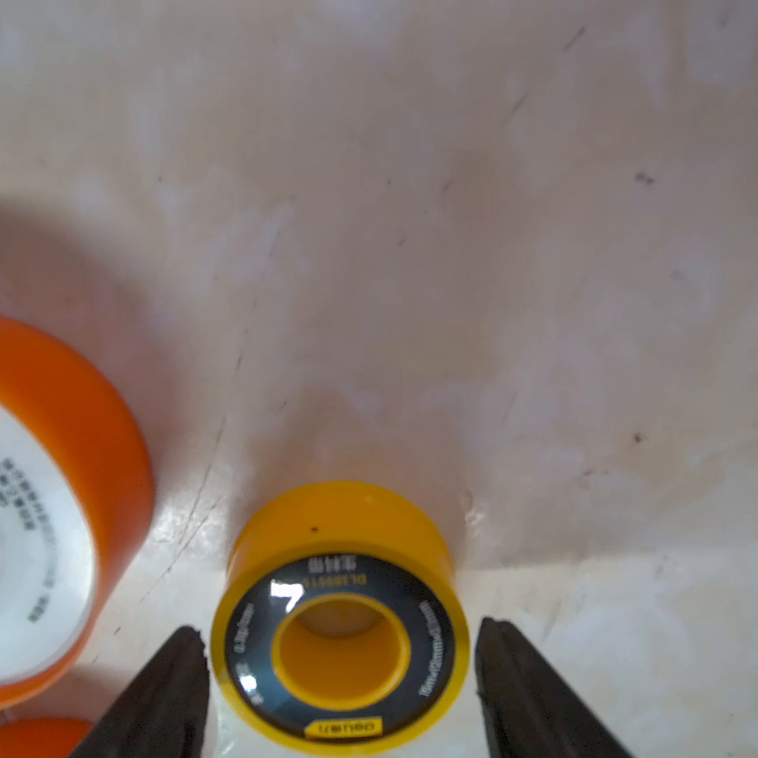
For a two-finger grasp, how wide is the yellow sealing-tape roll @ (338, 637)?
5.0 centimeters

distance camera the yellow sealing-tape roll @ (338, 637)
11.1 centimeters

